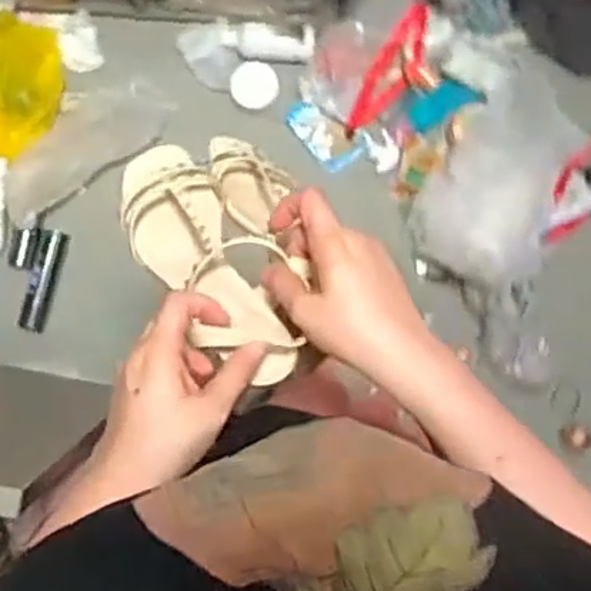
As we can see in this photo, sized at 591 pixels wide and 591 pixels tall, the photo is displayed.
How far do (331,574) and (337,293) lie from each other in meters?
0.209

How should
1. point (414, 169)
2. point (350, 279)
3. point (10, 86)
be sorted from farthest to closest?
point (414, 169) > point (10, 86) > point (350, 279)

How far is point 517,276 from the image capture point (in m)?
1.430

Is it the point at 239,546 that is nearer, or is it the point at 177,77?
the point at 239,546

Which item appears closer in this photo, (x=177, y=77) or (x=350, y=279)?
(x=350, y=279)

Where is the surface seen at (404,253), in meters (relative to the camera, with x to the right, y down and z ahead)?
(0.198, -0.081, 1.510)

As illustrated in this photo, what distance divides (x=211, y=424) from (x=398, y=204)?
107.5 centimetres

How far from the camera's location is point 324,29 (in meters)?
1.433

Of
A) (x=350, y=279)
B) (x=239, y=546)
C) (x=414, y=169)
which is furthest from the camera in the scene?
(x=414, y=169)

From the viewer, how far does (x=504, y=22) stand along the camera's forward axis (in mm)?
1543

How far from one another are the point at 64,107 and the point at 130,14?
0.697 feet

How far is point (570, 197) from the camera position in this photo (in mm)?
1446

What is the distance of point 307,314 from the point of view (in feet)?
1.679

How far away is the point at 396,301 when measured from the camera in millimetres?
510

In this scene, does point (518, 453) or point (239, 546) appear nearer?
point (239, 546)

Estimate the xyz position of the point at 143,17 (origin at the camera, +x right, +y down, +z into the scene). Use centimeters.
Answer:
(-28.3, -51.9, 143.8)

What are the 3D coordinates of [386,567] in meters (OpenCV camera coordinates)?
(0.034, 0.106, 0.329)

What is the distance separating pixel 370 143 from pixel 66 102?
0.572m

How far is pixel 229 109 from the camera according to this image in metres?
1.475

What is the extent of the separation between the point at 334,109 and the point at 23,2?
60.5 cm

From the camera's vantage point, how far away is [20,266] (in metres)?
1.410

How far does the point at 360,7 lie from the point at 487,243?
0.500 m

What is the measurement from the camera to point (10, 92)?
1325mm
